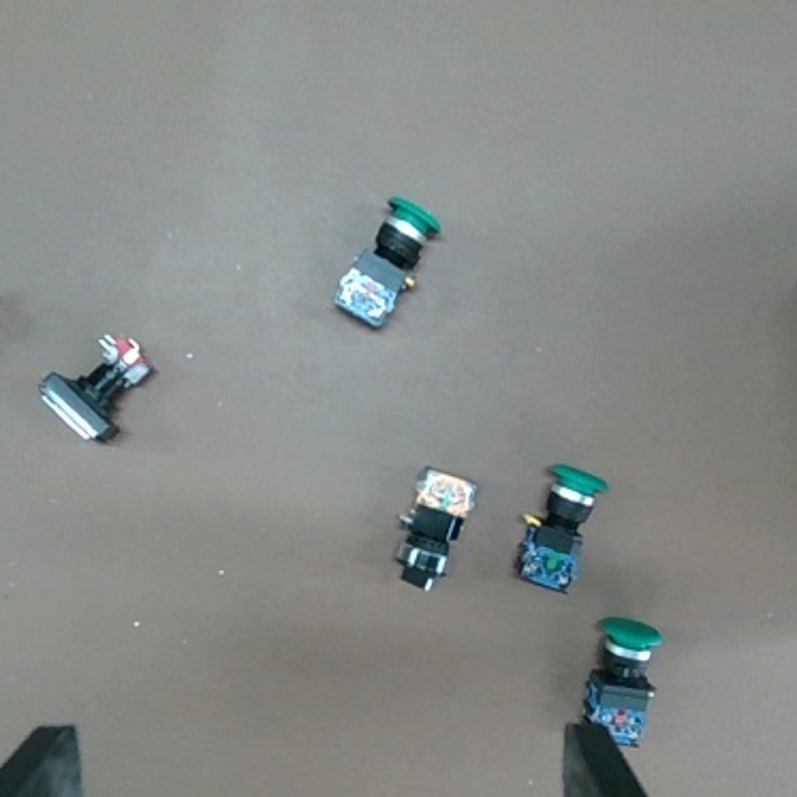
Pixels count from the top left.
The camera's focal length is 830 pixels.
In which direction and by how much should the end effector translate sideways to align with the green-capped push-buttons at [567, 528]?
5.4 in to the right
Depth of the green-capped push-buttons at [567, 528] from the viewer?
21.1 in
